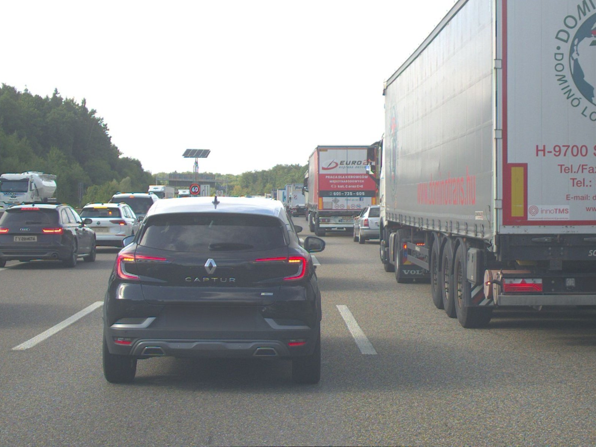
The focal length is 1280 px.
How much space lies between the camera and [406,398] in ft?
32.9

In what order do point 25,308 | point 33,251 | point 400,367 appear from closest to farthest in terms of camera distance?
point 400,367
point 25,308
point 33,251

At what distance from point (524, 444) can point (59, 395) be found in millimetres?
3863

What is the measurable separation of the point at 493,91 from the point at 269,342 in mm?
4516

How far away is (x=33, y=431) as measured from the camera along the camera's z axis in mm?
8517

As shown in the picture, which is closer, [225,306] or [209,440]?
[209,440]

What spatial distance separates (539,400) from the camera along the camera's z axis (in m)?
10.0

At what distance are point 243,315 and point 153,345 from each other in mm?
731

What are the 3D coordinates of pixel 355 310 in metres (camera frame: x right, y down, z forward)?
(0.81, 1.22, 18.07)

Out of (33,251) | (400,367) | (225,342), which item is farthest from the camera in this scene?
(33,251)

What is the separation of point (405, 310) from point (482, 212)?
18.8 feet

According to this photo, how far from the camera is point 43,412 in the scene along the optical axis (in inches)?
367

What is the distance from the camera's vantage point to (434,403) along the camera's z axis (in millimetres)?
9732

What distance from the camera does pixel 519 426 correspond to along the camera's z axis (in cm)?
885

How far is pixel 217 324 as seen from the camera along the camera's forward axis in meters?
9.95

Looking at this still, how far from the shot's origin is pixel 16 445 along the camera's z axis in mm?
7978

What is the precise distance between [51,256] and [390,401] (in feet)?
62.4

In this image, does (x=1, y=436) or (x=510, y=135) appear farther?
(x=510, y=135)

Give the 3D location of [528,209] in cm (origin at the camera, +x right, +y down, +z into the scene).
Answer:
(226, -13, 1246)

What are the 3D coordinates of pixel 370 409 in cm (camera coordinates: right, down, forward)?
(53, 135, 930)

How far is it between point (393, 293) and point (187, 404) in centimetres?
1185

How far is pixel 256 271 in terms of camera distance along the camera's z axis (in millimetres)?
9953

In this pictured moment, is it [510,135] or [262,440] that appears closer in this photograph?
[262,440]
